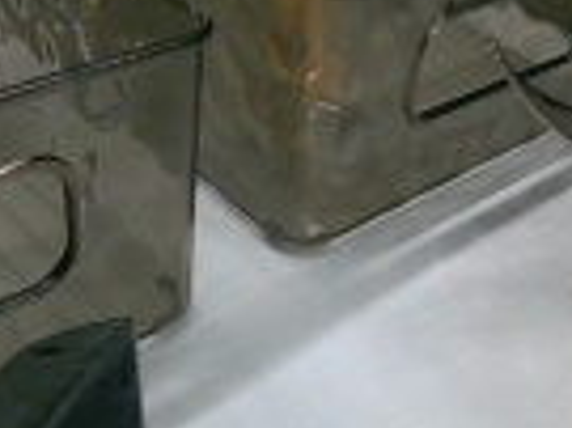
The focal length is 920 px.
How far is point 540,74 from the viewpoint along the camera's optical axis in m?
0.280

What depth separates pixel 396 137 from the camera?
0.245 m

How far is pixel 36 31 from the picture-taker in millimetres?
238

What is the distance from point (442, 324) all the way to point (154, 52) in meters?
0.104

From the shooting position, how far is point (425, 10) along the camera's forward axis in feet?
0.729

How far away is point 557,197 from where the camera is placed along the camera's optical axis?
28.2cm

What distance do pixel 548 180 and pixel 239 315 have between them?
11.9 centimetres

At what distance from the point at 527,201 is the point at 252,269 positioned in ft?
0.303

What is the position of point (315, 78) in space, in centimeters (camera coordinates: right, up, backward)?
(0.8, 3.1, -21.7)

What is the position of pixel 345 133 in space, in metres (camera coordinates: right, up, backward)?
(0.015, 0.020, -0.230)

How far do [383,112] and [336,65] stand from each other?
25mm

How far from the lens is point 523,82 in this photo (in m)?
0.266

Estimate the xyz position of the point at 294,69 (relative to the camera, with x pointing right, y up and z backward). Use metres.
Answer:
(0.003, 0.033, -0.218)

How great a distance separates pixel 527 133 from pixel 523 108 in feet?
0.045

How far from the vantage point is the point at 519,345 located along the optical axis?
0.229m

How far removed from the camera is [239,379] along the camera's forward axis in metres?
0.212

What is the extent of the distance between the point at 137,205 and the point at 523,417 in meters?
0.100

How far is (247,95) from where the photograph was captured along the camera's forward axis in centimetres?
23.5
